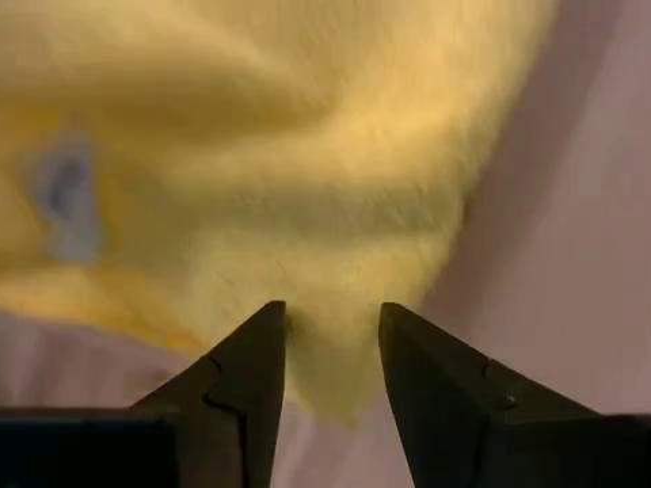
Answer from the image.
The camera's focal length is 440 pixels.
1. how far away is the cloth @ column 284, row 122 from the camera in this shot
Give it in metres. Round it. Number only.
0.11
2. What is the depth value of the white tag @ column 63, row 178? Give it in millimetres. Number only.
119
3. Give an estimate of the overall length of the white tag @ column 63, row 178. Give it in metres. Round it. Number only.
0.03
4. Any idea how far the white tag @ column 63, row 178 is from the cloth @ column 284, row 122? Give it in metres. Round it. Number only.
0.06
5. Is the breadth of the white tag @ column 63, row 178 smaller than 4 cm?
yes
